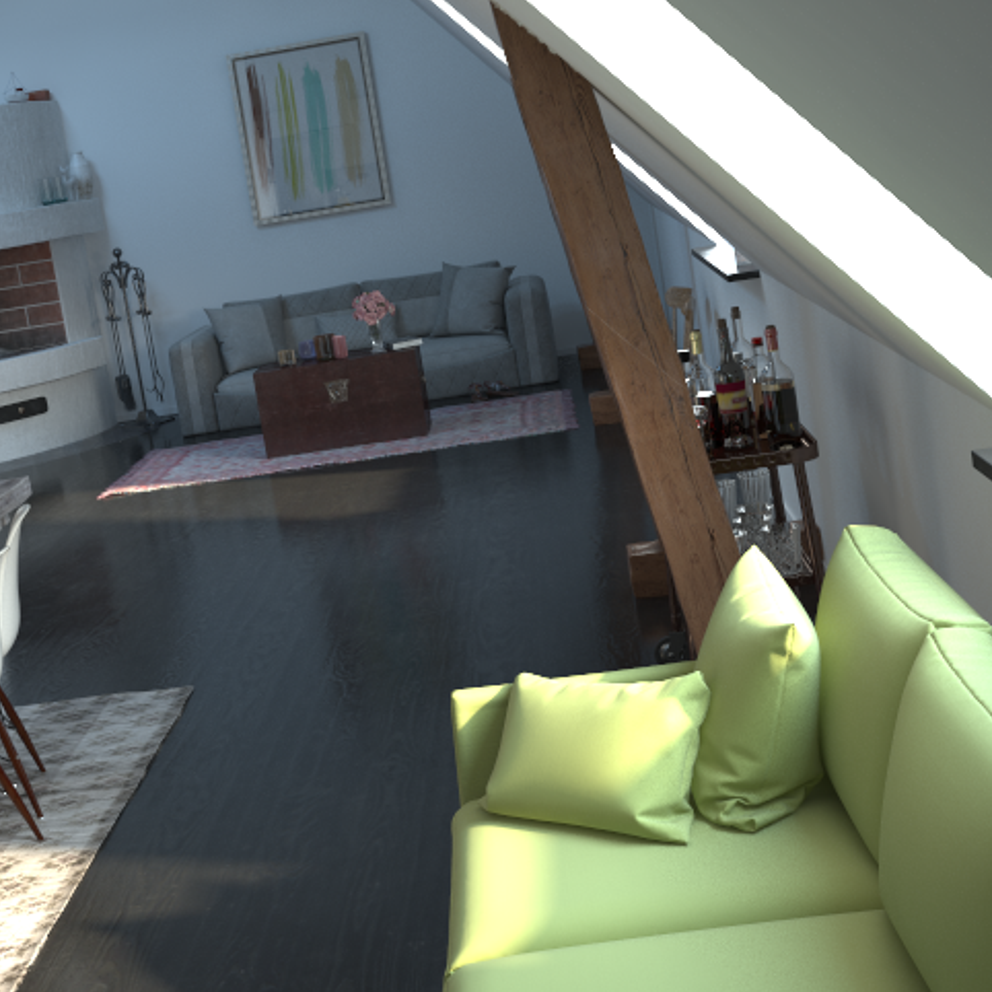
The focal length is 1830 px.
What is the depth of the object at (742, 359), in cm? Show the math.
Edges: (731, 308), (754, 417)
Actual span ≈ 29.9 cm
Span in the image = √((754 - 731)² + (417 - 308)²) = 111 px
Distance from the camera = focal length · actual span / span in the image = 1830 · 29.9 / 111 = 492.9 cm
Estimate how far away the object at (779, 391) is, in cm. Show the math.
Edges: (766, 326), (795, 443)
Actual span ≈ 29.6 cm
Span in the image = √((795 - 766)² + (443 - 326)²) = 121 px
Distance from the camera = focal length · actual span / span in the image = 1830 · 29.6 / 121 = 447.7 cm
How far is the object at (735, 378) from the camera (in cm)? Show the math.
Edges: (718, 318), (740, 451)
Actual span ≈ 33.8 cm
Span in the image = √((740 - 718)² + (451 - 318)²) = 135 px
Distance from the camera = focal length · actual span / span in the image = 1830 · 33.8 / 135 = 458.2 cm
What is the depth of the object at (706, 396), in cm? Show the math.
Edges: (690, 327), (713, 451)
Actual span ≈ 32.2 cm
Span in the image = √((713 - 690)² + (451 - 327)²) = 126 px
Distance from the camera = focal length · actual span / span in the image = 1830 · 32.2 / 126 = 467.7 cm
